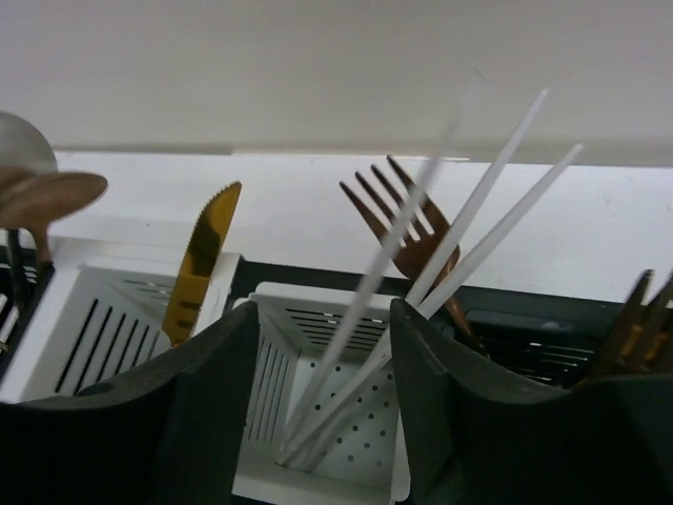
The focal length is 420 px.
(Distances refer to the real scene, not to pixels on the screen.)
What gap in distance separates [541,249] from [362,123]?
178mm

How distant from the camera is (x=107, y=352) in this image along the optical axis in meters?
0.233

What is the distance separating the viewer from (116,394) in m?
0.070

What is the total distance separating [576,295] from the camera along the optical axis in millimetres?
299

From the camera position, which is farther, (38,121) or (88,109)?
(38,121)

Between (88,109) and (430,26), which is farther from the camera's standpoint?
(88,109)

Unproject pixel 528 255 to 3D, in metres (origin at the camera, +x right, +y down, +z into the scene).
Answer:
(0.146, 0.000, 0.318)

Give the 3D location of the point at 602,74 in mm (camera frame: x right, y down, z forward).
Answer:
(181, -124, 282)

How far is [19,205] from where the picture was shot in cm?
18.1

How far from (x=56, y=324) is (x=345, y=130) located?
0.860 ft

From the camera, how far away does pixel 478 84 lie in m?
0.304

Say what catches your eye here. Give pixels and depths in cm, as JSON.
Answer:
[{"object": "gold knife", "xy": [205, 264], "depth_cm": 19.1}, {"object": "copper fork", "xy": [430, 249], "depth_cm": 16.0}]

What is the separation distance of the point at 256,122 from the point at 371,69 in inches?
4.73

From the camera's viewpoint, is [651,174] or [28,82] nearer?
[651,174]

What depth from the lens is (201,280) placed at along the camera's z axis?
0.637ft

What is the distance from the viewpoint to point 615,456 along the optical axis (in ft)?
0.113

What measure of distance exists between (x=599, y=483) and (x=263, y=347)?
184 mm

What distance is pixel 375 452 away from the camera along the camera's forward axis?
253 millimetres
